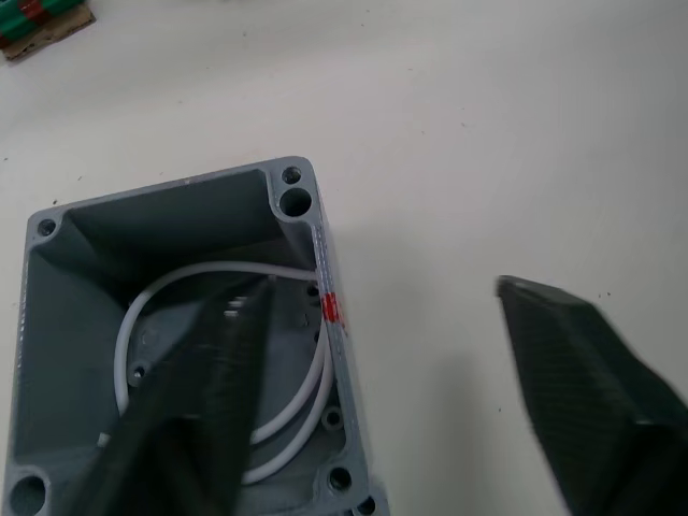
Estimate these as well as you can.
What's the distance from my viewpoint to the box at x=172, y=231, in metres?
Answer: Around 0.118 metres
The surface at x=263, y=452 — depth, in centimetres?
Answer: Around 11.5 centimetres
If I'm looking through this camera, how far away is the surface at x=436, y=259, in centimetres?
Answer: Around 12.6 centimetres
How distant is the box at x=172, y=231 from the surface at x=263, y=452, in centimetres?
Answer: Around 6.6 centimetres
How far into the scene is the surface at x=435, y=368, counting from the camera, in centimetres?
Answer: Around 11.4 centimetres
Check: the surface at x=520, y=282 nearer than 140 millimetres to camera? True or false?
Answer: True
